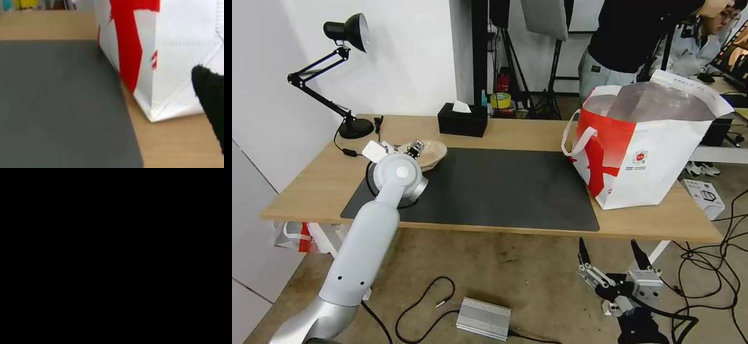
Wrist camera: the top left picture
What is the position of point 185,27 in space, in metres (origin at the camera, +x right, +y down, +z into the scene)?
(0.104, -0.062, 0.389)

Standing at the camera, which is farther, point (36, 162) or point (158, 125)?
point (158, 125)

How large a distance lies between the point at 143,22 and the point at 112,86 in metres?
0.148

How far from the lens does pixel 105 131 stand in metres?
0.403

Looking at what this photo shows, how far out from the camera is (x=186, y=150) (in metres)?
0.394

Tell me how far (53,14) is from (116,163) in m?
0.591

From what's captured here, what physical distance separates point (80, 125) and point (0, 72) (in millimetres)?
222

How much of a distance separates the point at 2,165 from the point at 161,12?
27.7 centimetres

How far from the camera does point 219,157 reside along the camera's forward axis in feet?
1.283

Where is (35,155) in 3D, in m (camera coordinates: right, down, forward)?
(-0.111, 0.077, 0.350)

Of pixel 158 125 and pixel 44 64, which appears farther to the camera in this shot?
pixel 44 64

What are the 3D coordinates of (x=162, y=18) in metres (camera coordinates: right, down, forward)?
(0.070, -0.071, 0.376)

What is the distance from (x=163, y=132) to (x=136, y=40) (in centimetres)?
11.7

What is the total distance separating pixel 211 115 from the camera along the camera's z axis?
0.125m

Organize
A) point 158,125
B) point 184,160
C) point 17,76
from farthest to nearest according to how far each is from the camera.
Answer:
point 17,76
point 158,125
point 184,160

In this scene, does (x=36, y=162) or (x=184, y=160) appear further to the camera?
(x=184, y=160)

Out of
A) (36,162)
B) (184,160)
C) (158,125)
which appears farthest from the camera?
(158,125)

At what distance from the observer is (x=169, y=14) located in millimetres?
376

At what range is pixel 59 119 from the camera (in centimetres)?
41.4

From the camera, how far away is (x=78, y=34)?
2.321 ft

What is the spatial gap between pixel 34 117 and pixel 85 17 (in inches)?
18.57

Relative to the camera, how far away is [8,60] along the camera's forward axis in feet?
1.806

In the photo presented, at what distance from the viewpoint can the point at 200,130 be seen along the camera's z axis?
1.409ft
